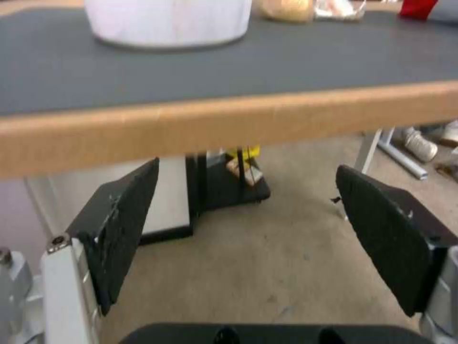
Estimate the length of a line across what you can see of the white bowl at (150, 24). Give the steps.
Actual size ≈ 16.7 cm
Opposite edges: (90, 24), (247, 24)
Apparent size = 247 − 90 = 157 px
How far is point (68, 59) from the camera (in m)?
0.198
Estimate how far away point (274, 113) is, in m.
0.154
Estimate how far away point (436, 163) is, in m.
1.607
